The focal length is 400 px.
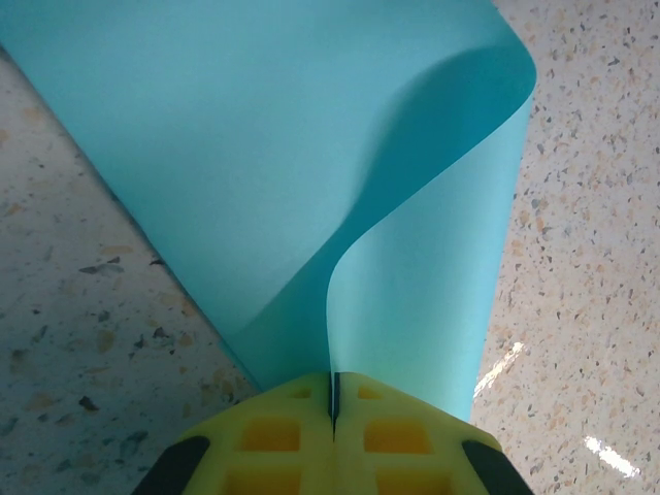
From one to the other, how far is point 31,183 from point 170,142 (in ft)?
0.079

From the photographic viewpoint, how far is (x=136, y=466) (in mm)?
80

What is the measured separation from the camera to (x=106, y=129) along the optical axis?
0.071 meters

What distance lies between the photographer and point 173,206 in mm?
77

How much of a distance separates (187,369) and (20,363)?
0.028 m

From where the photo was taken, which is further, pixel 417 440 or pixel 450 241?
pixel 450 241

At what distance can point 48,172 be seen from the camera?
0.226 feet

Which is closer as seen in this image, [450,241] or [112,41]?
[112,41]

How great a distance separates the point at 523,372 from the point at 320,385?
0.075 m

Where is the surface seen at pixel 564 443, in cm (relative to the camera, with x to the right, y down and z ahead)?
(8.0, 6.7, 13.5)

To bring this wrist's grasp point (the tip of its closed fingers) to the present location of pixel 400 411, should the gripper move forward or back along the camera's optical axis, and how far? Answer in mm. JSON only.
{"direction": "back", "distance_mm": 22}

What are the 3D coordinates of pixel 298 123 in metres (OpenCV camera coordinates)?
(-0.007, -0.026, 0.086)

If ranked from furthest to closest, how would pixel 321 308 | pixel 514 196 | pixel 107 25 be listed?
pixel 514 196, pixel 321 308, pixel 107 25

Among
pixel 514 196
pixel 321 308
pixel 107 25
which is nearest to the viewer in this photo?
pixel 107 25

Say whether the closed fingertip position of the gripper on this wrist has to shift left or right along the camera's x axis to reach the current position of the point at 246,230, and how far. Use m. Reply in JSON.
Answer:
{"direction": "left", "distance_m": 0.019}

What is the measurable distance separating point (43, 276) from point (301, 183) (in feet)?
0.168

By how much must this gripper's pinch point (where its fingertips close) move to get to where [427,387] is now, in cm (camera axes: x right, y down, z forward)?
(2.4, 0.2, 1.1)

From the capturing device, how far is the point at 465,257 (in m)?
0.105

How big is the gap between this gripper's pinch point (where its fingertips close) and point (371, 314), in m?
0.020

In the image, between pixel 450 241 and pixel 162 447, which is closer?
pixel 162 447

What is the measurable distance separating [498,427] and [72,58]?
0.140 metres

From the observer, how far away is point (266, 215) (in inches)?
3.34

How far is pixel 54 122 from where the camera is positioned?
0.225 feet

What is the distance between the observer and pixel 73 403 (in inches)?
2.92

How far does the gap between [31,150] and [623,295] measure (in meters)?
0.174

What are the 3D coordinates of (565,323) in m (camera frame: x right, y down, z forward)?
(0.076, 0.025, 0.129)

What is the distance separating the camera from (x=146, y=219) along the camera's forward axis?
0.076m
